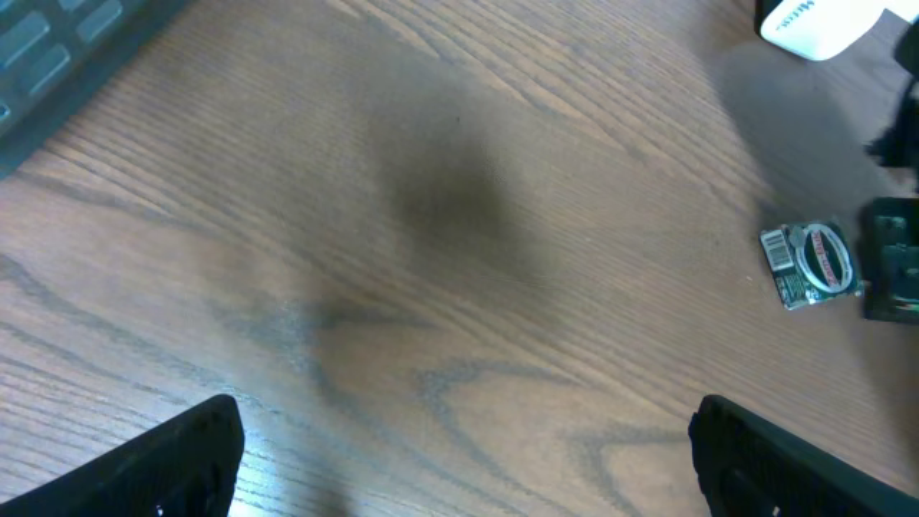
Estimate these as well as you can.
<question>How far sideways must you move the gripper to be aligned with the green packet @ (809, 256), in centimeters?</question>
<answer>Something like 27.4 cm to the right.</answer>
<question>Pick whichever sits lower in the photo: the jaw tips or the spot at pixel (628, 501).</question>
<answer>In the photo, the spot at pixel (628, 501) appears lower than the jaw tips.</answer>
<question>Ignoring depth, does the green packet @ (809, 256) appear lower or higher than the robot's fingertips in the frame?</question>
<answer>The green packet @ (809, 256) is higher in the frame.</answer>
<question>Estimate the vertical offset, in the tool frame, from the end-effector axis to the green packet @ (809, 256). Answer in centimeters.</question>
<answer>Move 8.7 cm down.</answer>
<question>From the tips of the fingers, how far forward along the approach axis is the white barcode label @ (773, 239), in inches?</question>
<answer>I'd say 10.8 in.</answer>
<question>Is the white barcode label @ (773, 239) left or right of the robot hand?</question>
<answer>Hmm, right.</answer>
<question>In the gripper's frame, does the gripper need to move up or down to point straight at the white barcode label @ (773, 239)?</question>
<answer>You'd move down.</answer>
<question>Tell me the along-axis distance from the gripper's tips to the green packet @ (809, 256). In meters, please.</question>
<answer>0.260 m along the approach axis.</answer>
